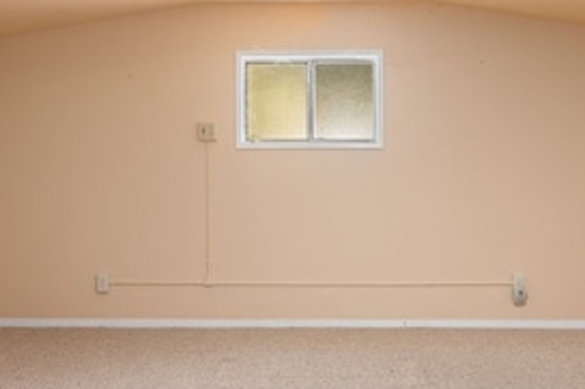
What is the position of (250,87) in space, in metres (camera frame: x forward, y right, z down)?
(4.28, -0.30, -0.78)

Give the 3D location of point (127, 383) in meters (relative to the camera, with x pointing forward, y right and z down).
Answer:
(3.28, -0.88, 1.00)

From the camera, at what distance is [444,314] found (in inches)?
166

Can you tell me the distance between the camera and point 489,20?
412 cm

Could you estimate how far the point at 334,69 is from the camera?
424cm

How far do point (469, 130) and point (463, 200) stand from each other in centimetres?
50

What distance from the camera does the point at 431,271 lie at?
4218 mm

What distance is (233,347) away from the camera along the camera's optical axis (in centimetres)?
388

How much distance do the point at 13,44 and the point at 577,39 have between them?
13.0 ft

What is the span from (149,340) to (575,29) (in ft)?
11.8

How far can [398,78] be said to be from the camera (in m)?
4.16

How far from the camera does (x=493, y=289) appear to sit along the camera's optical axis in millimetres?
4204

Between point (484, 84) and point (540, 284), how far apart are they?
4.76 feet

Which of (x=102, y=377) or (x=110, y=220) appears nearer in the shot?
(x=102, y=377)

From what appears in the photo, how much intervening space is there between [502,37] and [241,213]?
2204 mm

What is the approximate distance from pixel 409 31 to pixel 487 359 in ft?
7.30

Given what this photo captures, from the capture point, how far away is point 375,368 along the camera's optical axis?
3458mm

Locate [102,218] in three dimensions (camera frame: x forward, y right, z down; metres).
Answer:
(4.31, -1.35, 0.16)

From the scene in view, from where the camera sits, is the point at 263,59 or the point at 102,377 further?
the point at 263,59

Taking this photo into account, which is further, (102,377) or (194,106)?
(194,106)

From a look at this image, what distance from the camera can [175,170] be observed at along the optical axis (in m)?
4.27
